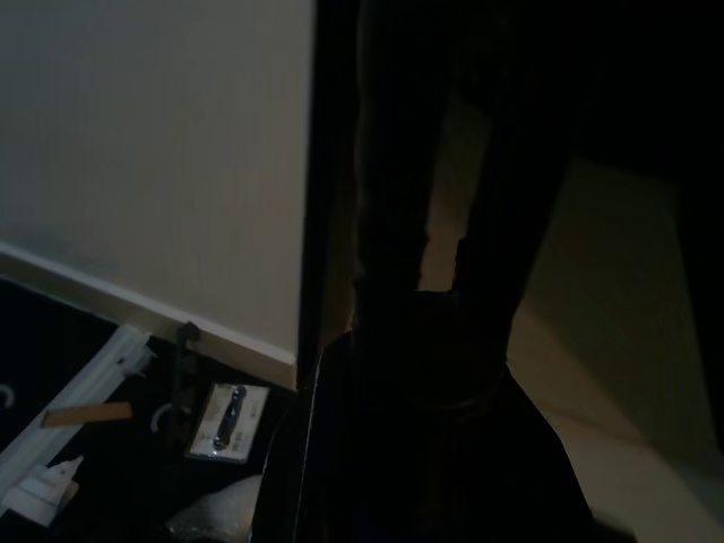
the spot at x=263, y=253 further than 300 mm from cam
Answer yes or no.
Yes

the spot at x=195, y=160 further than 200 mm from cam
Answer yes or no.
Yes

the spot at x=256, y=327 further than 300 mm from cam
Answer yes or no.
Yes

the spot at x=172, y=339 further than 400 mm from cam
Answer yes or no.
Yes

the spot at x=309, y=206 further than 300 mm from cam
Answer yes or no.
Yes

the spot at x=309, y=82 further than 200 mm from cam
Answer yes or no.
Yes

